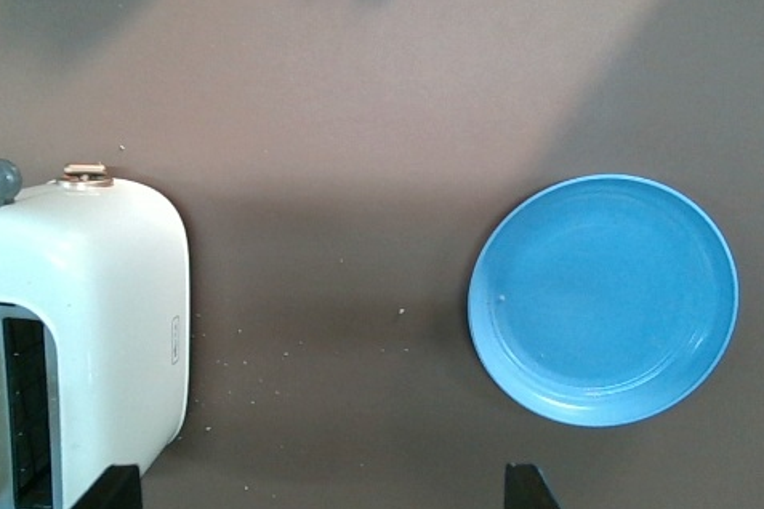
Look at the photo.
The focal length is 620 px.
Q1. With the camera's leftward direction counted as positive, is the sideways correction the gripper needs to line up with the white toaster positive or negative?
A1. positive

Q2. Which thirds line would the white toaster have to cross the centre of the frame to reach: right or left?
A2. right

